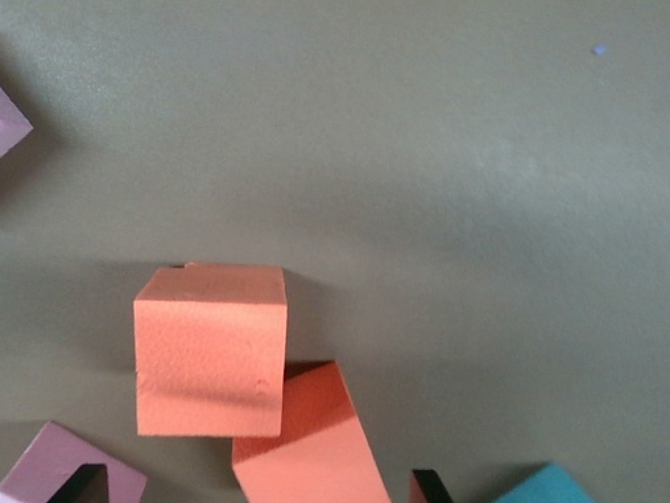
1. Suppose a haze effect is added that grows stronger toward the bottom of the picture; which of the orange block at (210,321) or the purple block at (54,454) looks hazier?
the purple block
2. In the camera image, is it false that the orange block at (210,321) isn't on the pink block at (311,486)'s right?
no
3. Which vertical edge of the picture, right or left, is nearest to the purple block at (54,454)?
left
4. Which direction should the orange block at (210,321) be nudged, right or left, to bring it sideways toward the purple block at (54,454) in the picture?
left
